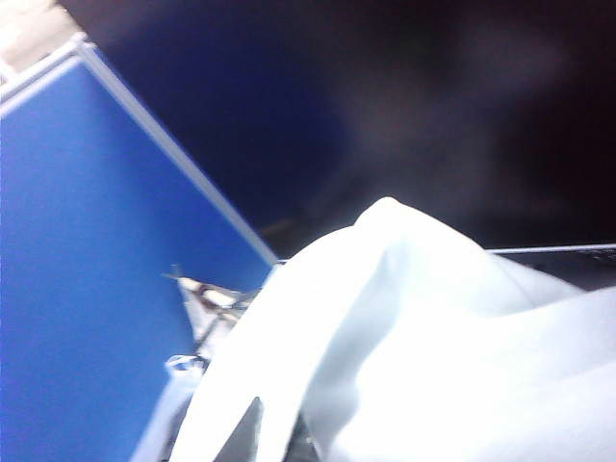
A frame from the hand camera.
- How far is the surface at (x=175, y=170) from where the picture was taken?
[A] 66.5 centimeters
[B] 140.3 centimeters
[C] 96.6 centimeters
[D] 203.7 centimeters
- [A]
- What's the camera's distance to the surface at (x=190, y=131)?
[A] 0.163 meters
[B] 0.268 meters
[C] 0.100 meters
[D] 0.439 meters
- [D]
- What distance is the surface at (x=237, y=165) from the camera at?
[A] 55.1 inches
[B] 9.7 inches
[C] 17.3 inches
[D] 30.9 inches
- [C]
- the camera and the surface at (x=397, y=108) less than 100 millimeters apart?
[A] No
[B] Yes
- [A]
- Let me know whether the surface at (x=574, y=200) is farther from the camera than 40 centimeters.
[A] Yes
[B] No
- [B]
